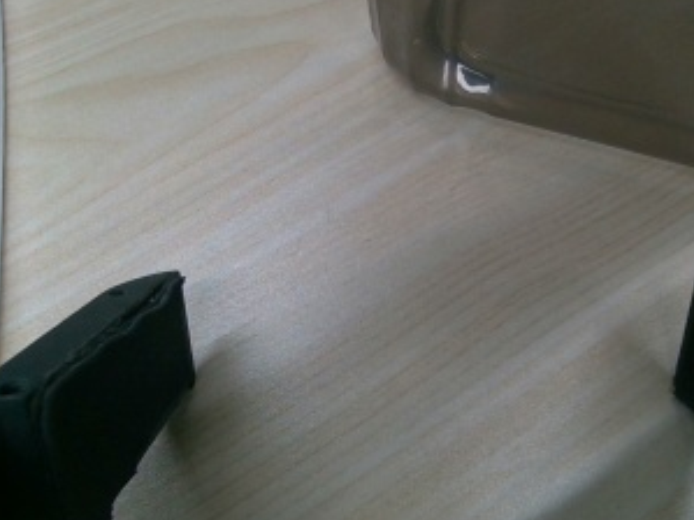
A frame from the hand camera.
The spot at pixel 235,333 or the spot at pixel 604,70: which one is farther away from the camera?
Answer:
spot at pixel 604,70
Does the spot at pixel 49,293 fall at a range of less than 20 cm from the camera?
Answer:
yes
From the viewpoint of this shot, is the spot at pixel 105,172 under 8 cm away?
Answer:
no
